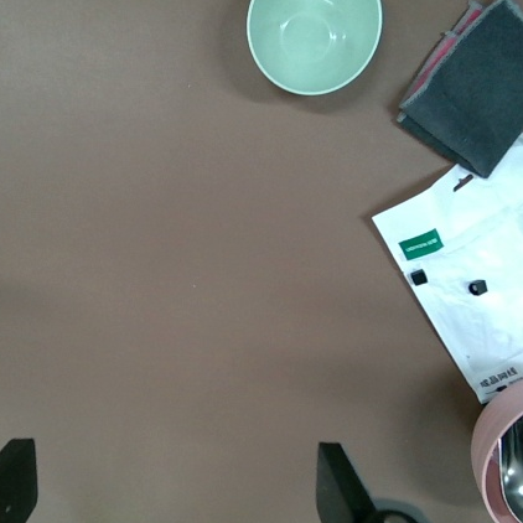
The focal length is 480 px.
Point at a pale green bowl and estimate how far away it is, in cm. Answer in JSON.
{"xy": [312, 29], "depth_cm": 46.6}
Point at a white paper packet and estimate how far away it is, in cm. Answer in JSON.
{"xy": [522, 228], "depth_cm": 51.0}
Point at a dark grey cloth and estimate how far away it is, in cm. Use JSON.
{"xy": [480, 97], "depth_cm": 47.1}
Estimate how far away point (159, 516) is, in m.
0.626
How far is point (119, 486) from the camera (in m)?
0.617
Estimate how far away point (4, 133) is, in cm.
51.4
